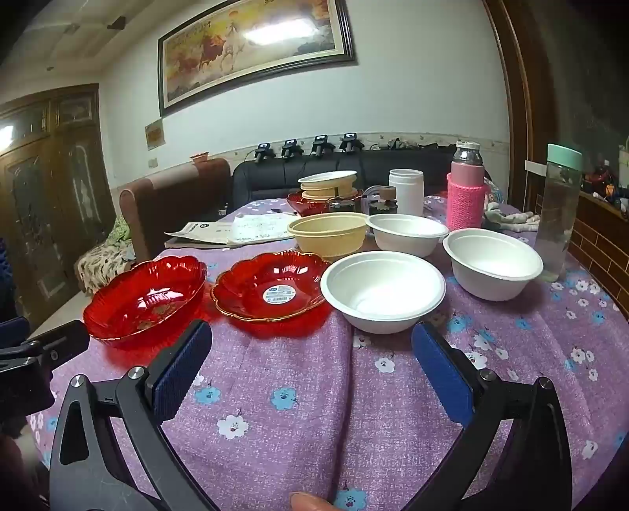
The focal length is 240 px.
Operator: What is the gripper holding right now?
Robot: The gripper isn't holding anything; its jaws are open and empty.
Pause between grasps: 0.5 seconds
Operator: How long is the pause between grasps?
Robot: 0.5 seconds
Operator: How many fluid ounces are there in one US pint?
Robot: There are 16 US fluid ounces in one US pint.
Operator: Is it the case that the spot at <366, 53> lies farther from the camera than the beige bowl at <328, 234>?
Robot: Yes
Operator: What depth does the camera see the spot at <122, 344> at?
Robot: 0.192 meters
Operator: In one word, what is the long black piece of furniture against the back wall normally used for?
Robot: Sitting
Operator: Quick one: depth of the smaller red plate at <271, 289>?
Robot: 0.330 meters
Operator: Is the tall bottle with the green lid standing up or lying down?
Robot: It is standing upright on the table.
